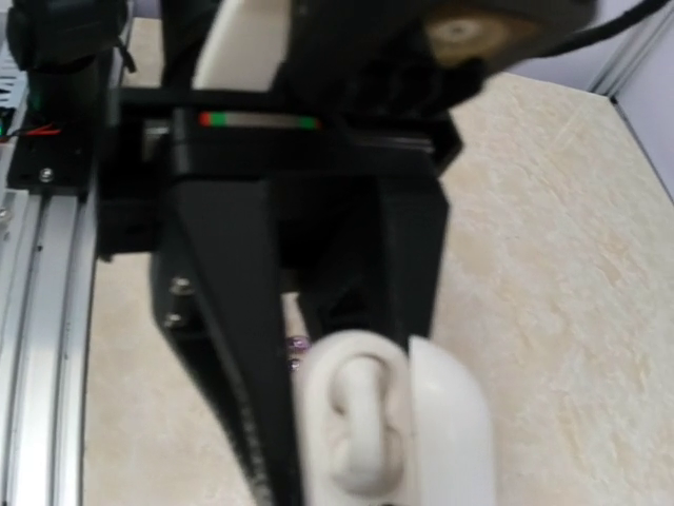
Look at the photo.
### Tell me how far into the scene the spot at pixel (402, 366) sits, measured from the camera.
107 millimetres, roughly.

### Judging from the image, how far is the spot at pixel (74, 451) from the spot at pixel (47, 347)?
I'd say 76 millimetres.

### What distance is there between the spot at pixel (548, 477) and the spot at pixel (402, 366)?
It comes to 360 millimetres.

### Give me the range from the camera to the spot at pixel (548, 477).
Looks like 391 millimetres.

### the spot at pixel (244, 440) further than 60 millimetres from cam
Yes.

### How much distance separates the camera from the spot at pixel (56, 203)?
Around 406 millimetres.

